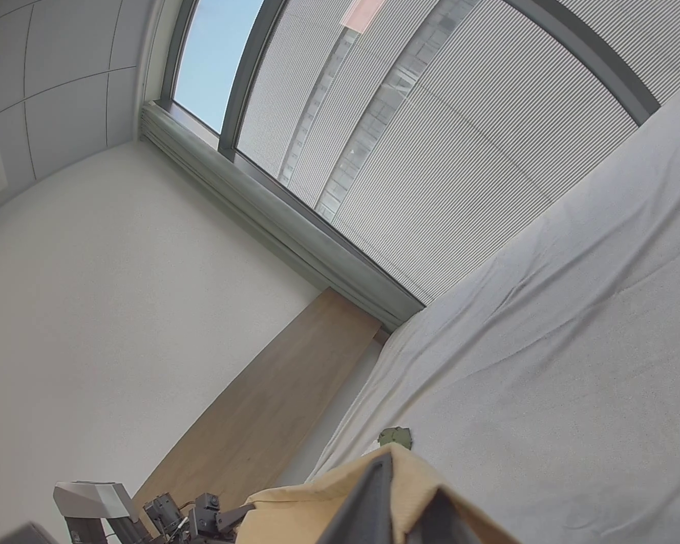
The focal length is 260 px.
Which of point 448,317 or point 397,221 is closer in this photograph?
point 448,317

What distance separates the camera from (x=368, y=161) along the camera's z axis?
1263 millimetres

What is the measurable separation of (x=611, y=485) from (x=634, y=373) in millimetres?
129

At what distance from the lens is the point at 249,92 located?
1.440 meters

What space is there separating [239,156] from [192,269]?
797mm

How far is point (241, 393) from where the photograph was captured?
1.038 metres

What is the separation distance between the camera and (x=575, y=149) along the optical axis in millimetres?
726

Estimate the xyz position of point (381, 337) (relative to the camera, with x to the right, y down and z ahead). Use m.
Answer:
(0.237, 0.382, 1.516)

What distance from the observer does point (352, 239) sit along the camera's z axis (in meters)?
1.528

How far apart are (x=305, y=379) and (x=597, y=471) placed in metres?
1.153

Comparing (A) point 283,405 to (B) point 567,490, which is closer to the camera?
(B) point 567,490

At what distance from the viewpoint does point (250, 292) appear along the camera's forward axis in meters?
1.456

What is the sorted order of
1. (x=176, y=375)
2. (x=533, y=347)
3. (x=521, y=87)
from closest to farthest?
(x=533, y=347)
(x=521, y=87)
(x=176, y=375)

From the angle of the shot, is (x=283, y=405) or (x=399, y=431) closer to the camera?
(x=399, y=431)

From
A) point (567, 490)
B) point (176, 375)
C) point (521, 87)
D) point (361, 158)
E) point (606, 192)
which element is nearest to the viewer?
point (567, 490)

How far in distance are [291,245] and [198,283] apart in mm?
535

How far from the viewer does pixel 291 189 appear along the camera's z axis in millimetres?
1615

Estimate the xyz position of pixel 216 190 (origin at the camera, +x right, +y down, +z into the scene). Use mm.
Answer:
(-773, -518, 1630)

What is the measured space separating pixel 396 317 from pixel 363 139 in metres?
0.924

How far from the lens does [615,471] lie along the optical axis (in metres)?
0.111

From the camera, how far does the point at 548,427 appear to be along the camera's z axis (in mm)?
221

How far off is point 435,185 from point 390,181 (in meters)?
0.220

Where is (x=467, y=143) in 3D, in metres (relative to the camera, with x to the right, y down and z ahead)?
(0.493, -0.546, 0.974)
